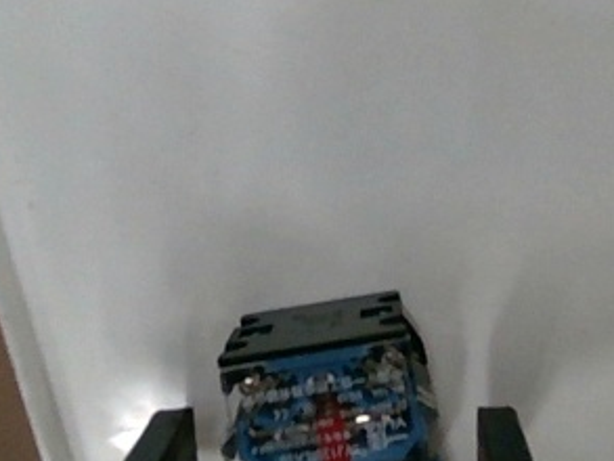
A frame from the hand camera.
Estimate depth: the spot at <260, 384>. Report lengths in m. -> 0.143 m
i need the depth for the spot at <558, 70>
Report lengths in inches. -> 6.0 in
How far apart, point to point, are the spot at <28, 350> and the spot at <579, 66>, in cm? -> 12.3 cm
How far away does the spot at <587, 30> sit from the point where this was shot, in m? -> 0.150 m
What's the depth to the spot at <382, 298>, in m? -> 0.161 m
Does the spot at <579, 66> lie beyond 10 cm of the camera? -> yes
